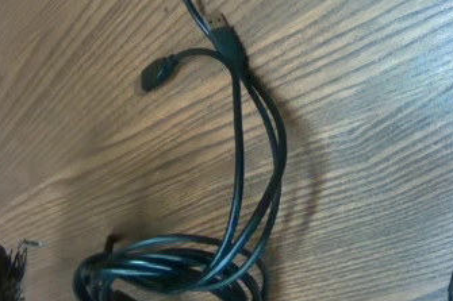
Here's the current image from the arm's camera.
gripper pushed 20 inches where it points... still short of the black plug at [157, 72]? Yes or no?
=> No.
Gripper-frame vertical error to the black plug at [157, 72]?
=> 1.4 inches down.
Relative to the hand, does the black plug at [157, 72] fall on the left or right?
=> Left.
